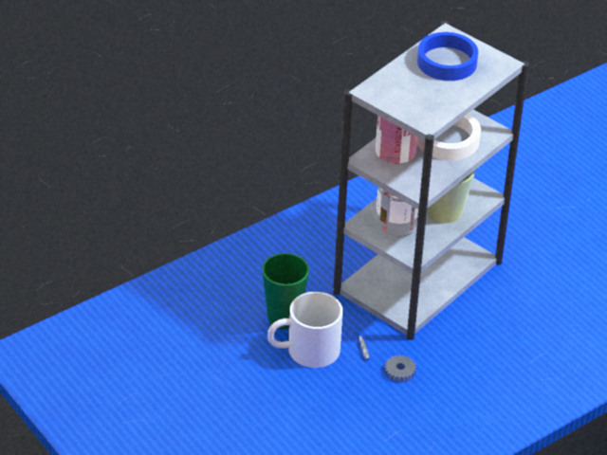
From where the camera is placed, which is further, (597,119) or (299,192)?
(299,192)

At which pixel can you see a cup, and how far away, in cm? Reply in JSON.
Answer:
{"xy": [283, 284], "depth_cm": 303.3}

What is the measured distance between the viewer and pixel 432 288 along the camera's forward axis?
317.6 centimetres

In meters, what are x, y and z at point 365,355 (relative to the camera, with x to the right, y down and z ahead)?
(0.098, 0.202, 3.065)

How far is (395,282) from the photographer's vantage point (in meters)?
3.183

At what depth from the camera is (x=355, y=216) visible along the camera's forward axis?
3.099 metres

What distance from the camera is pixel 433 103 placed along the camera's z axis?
288.7 centimetres

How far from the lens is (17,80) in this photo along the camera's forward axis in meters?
4.688

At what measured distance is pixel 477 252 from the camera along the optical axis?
3.243 metres

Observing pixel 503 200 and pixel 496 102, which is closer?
pixel 503 200

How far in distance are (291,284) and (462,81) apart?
0.415 meters

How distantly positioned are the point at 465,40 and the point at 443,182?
0.719ft

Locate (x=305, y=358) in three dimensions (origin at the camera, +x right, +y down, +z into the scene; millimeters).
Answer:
(4, 205, 3044)

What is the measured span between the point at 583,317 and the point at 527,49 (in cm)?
178.6

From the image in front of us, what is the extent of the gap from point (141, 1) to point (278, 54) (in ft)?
1.329

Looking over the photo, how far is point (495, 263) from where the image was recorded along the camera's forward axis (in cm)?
323.8

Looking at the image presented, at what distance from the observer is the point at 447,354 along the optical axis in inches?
121.39

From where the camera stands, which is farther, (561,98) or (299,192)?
(299,192)
